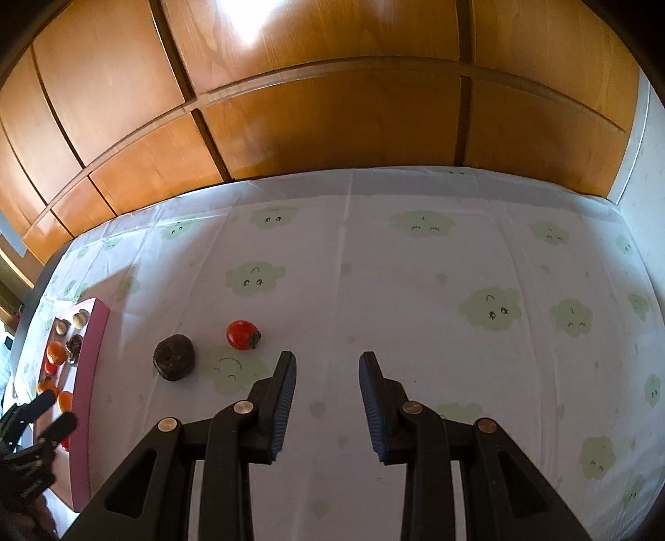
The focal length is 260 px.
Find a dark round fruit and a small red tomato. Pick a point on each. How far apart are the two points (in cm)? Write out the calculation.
Dark round fruit: at (174, 353), depth ≈ 19.5 cm
Small red tomato: at (243, 335), depth ≈ 19.9 cm
Gap across the image ≈ 7.2 cm
Depth gap = 19.9 - 19.5 = 0.4 cm
Total distance = √(gap across the image² + depth gap²) = √(7.2² + 0.4²) = 7.2 cm
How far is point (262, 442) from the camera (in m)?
0.065
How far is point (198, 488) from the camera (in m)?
0.143
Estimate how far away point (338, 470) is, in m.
0.148
